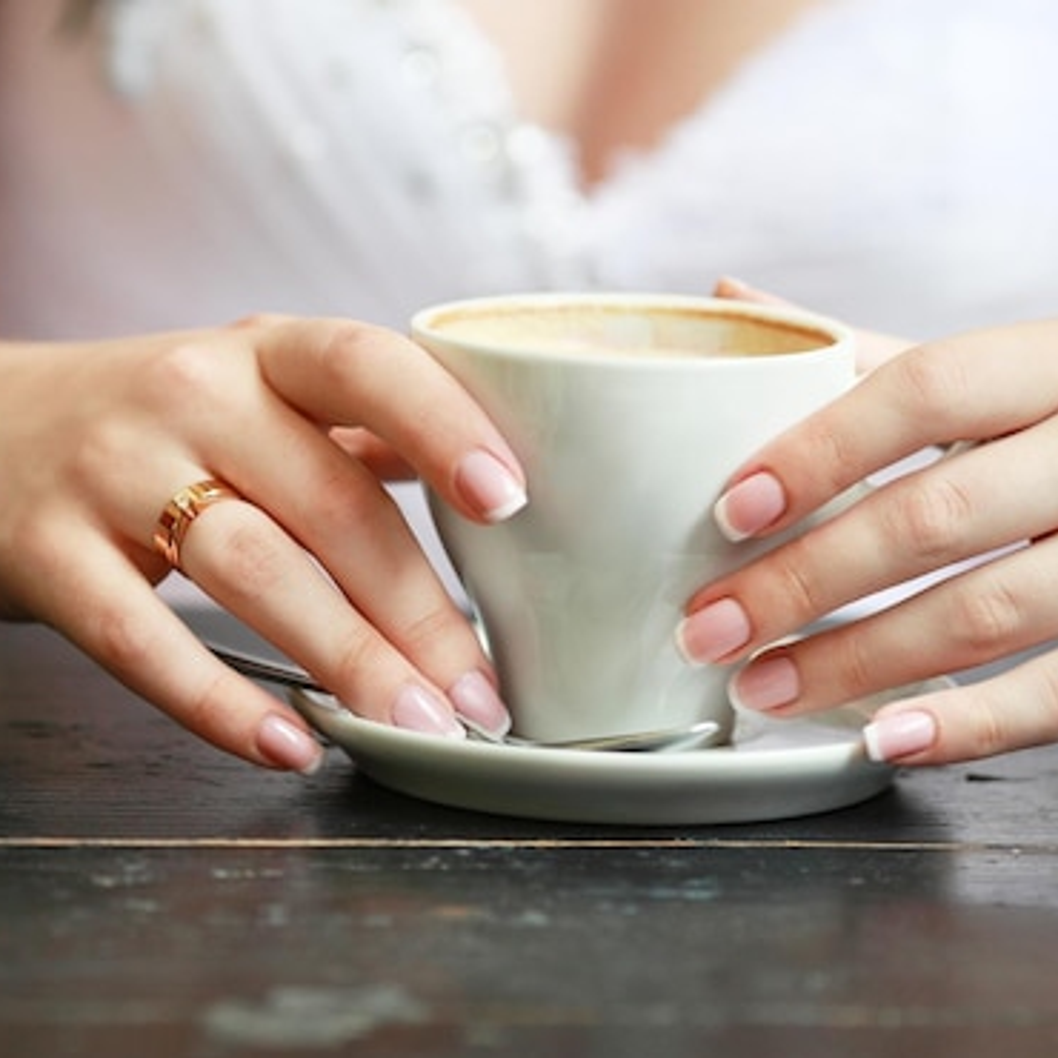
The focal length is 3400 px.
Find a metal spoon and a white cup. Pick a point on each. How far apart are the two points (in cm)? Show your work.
Metal spoon: at (478, 733), depth ≈ 72.8 cm
White cup: at (619, 484), depth ≈ 68.3 cm
Difference across the image ≈ 5.9 cm
Depth difference = 72.8 − 68.3 = 4.5 cm
Total distance = √(difference across the image² + depth difference²) = √(5.9² + 4.5²) = 7.4 cm
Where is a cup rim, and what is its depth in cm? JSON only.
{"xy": [627, 298], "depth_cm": 75.1}
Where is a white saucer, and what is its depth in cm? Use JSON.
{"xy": [624, 779], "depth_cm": 67.5}
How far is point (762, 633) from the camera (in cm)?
70.1
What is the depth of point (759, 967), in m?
0.607
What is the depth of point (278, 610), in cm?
72.4
